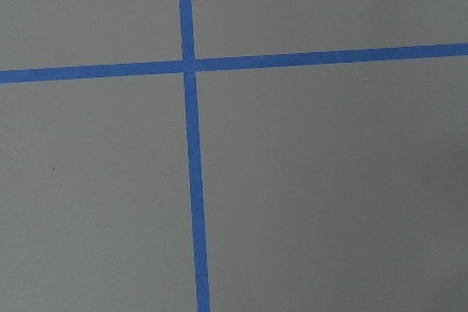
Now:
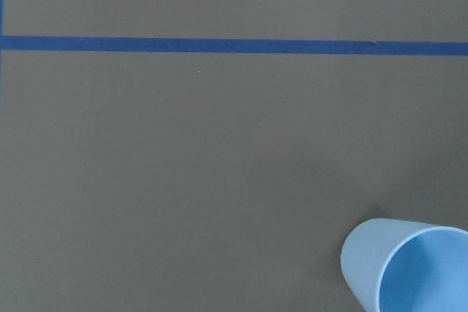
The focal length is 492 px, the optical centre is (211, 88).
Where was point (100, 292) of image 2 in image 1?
[294, 272]
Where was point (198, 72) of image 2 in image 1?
[364, 79]
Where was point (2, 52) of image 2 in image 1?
[197, 73]
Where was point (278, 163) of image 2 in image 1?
[440, 155]
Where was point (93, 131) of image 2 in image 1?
[278, 136]
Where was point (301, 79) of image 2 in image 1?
[455, 78]
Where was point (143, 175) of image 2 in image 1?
[323, 172]
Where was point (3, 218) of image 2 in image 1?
[209, 213]
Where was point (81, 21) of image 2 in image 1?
[259, 42]
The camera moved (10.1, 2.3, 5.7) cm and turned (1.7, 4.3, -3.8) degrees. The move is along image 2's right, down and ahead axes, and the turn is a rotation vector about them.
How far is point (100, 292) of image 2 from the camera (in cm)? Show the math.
In image 1: (294, 272)
Lens distortion: small
Corrected for the turn = (294, 272) rotated by (-1.7, -4.3, 3.8) degrees = (244, 291)
Disparity in x = 244 - 100 = 144 px
Pixels from centre = 244 - 211 = 33 px
Depth = (focal length * move right - pixels from centre * move ahead) / disparity = (492 * 10.1 - 33 * 5.7) / 144 = (4969.2 - 188.1) / 144 = 4781.1 / 144 = 33.2 cm
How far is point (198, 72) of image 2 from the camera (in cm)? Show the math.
In image 1: (364, 79)
Lens distortion: small
Corrected for the turn = (364, 79) rotated by (-1.7, -4.3, 3.8) degrees = (324, 102)
Disparity in x = 324 - 198 = 126 px
Pixels from centre = 324 - 211 = 113 px
Depth = (focal length * move right - pixels from centre * move ahead) / disparity = (492 * 10.1 - 113 * 5.7) / 126 = (4969.2 - 644.1) / 126 = 4325.1 / 126 = 34.3 cm
